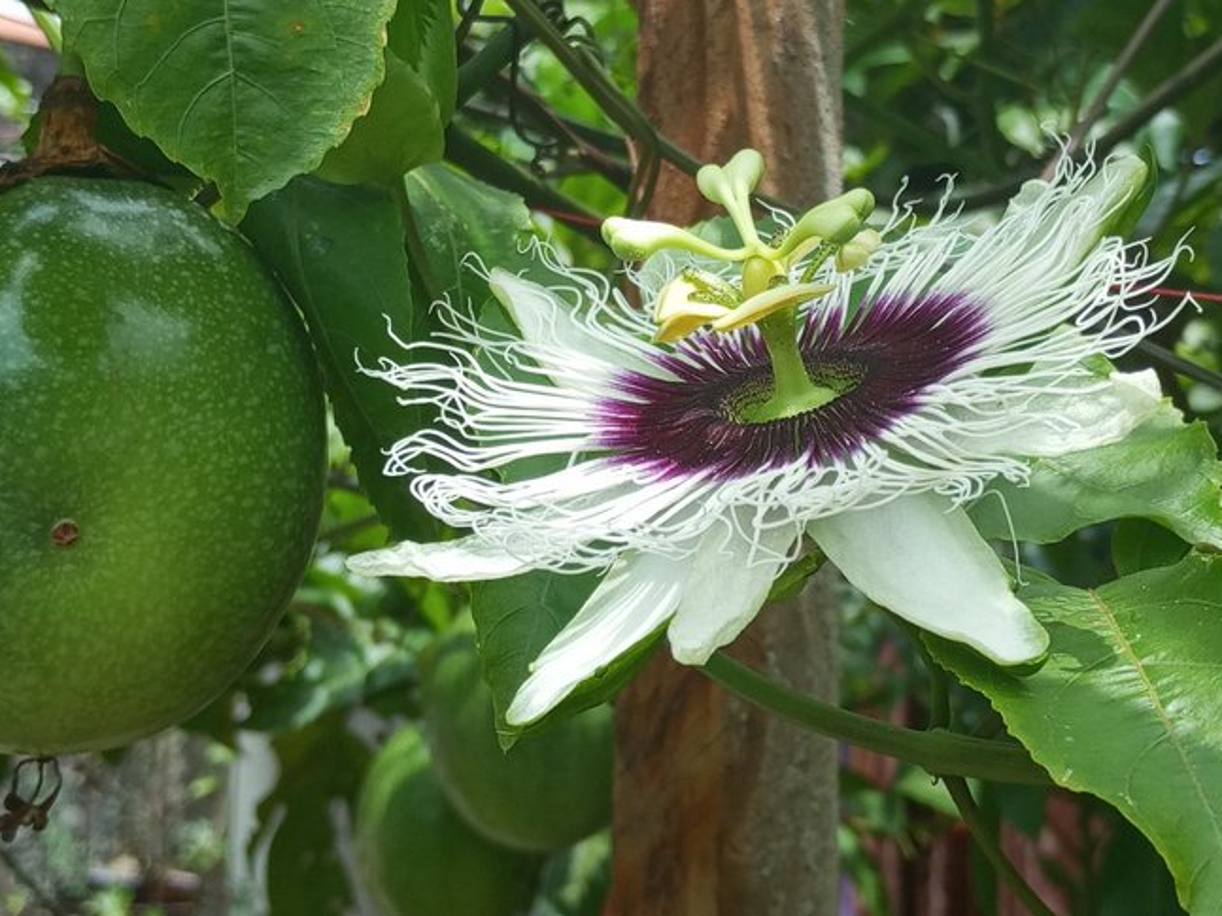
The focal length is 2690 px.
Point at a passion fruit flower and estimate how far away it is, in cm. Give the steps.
Location: (775, 412)
Opposite edges: (354, 561), (1162, 316)
Apparent span = sqrt((1162 - 354)^2 + (561 - 316)^2) = 844 px
Real span: about 9.9 cm
Distance = focal length * real span / apparent span = 2690 * 9.9 / 844 = 31.6 cm
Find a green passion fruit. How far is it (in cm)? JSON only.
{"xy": [61, 465], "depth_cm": 31.7}
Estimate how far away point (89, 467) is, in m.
0.318
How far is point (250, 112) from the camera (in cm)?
29.1
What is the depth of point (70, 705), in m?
0.322
